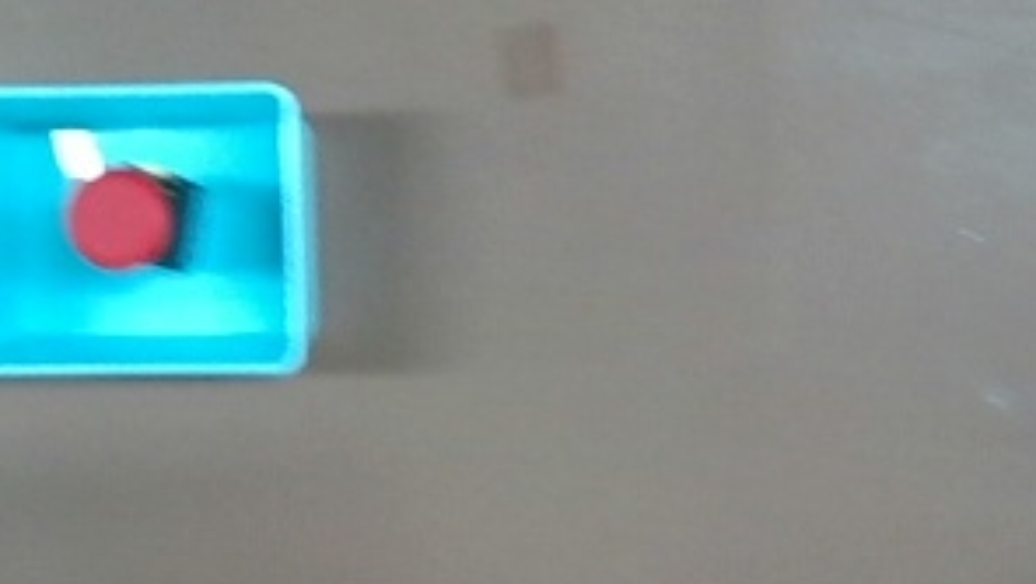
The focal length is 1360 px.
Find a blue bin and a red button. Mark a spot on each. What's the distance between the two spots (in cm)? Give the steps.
Blue bin: at (19, 302), depth ~ 58.0 cm
Red button: at (120, 215), depth ~ 50.1 cm
Difference across the image ~ 7.1 cm
Depth difference = 58.0 - 50.1 = 7.9 cm
Distance = sqrt(difference across the image**2 + depth difference**2) = sqrt(7.1**2 + 7.9**2) = 10.6 cm
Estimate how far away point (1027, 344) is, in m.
0.57
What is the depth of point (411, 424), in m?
0.59
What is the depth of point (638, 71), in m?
0.56
